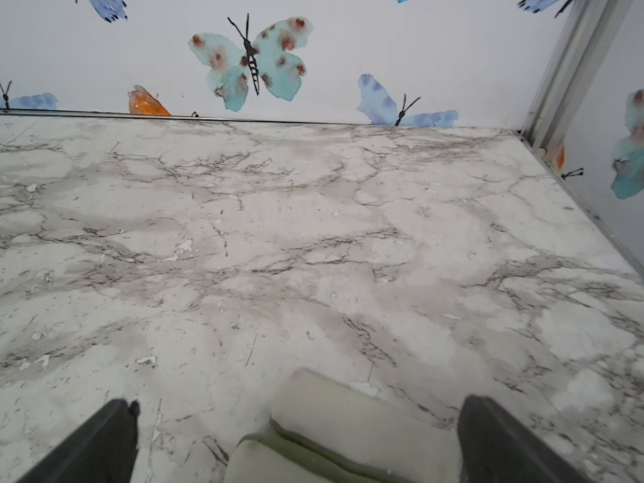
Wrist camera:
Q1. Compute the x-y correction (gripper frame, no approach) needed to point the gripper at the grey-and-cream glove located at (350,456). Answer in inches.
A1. 1.0 inches right, then 2.8 inches down.

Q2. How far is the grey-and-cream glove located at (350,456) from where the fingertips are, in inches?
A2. 3.3 inches.

